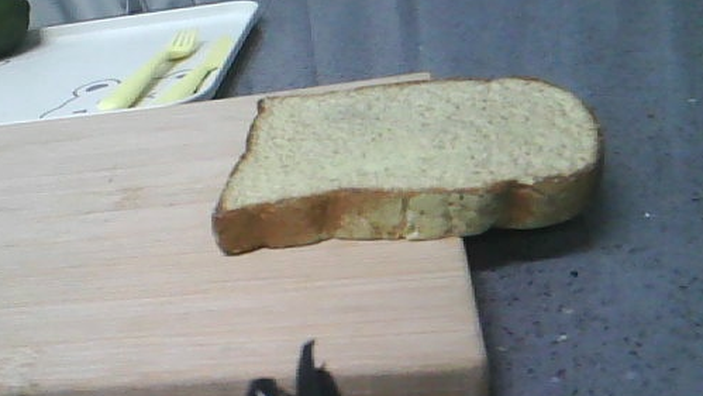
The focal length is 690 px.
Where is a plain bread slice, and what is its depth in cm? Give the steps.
Location: (412, 155)
Edges: (231, 172), (601, 144)
Span in pixels = sqrt((601 - 231)**2 + (172 - 144)**2) = 371 px
Physical span ~ 14.0 cm
Distance = focal length * physical span / span in pixels = 690 * 14.0 / 371 = 26.0 cm
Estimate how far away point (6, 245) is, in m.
0.298
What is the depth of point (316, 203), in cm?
25.5
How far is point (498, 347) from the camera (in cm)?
21.8
